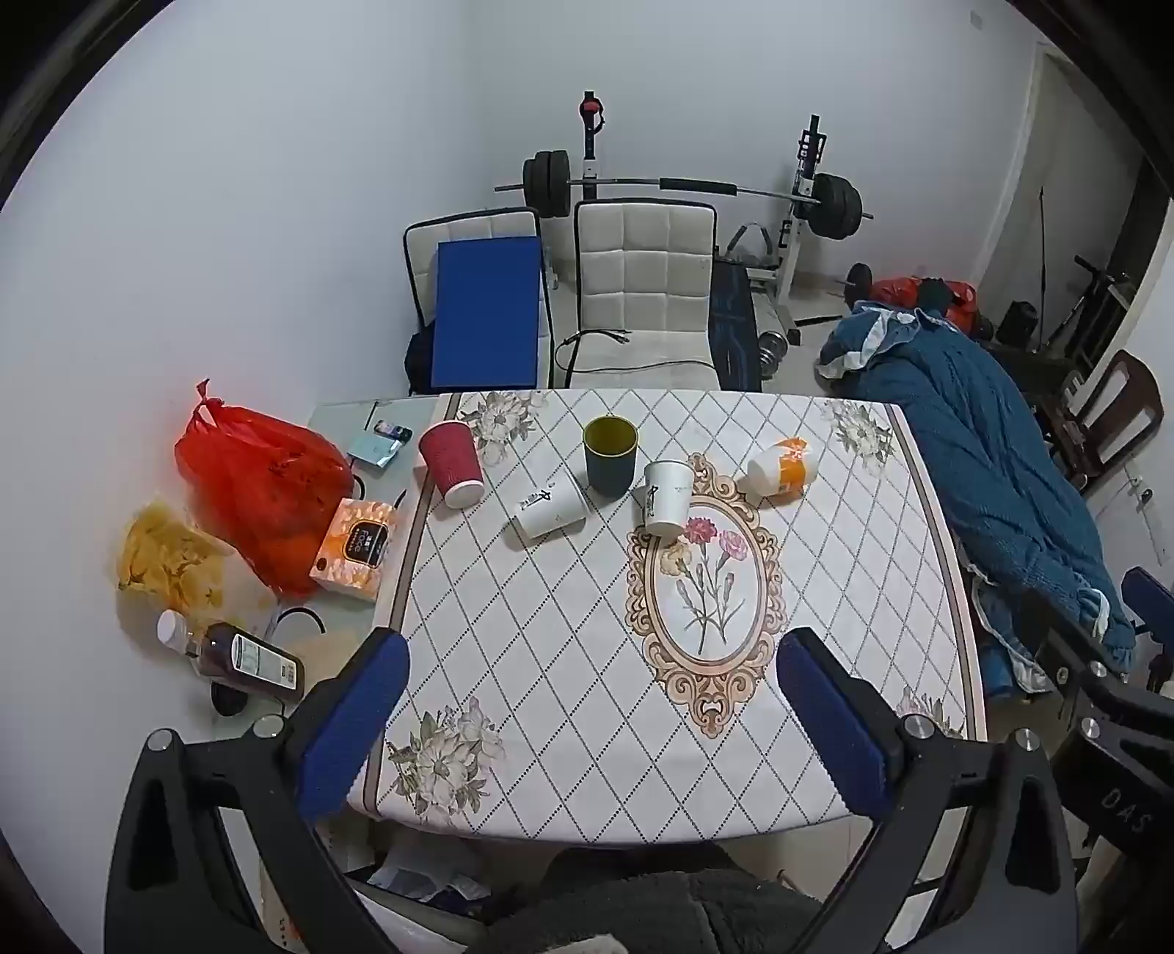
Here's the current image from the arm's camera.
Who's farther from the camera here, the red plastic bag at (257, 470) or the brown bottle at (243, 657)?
I think the red plastic bag.
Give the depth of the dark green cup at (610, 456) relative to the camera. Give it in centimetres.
The depth is 57.6 centimetres.
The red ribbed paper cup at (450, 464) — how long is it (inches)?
About 5.4 inches, I think.
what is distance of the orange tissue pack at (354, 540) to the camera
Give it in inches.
The camera is 23.0 inches from the orange tissue pack at (354, 540).
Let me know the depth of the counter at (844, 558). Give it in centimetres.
Maybe 59.4 centimetres.
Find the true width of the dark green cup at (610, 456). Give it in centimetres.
About 6.7 centimetres across.
